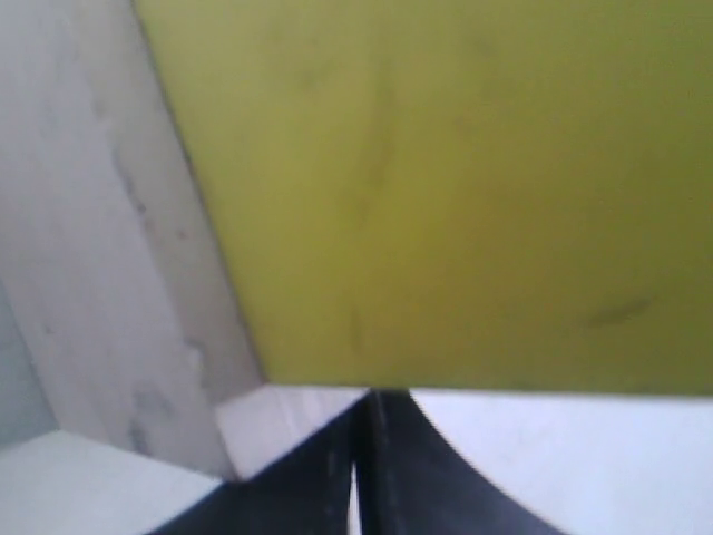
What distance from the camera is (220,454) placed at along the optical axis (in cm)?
7.2

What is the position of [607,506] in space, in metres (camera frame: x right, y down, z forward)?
(0.135, 0.140, 0.295)

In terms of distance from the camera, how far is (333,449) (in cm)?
7.8

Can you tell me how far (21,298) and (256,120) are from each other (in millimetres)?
80

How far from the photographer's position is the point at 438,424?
214 millimetres

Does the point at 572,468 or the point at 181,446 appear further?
the point at 572,468

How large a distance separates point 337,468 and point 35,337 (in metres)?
0.077

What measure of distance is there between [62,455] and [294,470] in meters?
0.082

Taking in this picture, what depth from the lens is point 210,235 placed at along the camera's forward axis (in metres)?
0.071

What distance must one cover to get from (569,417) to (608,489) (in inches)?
2.17

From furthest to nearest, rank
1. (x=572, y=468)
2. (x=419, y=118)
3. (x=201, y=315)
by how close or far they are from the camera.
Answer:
(x=572, y=468)
(x=201, y=315)
(x=419, y=118)

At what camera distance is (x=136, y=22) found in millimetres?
69

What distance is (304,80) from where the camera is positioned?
0.055m

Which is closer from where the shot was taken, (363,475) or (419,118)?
(419,118)

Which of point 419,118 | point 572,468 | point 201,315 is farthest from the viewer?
point 572,468

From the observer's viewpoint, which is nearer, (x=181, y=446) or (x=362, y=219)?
(x=362, y=219)

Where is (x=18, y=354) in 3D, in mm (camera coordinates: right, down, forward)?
(-75, 25, 123)

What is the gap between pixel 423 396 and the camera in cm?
21.0

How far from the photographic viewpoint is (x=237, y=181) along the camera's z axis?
0.066 meters

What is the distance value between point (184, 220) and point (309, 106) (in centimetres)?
2.4

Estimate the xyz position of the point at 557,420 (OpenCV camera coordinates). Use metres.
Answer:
(0.100, 0.088, 0.273)

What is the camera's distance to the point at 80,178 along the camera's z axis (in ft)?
0.236

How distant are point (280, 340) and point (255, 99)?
30 mm
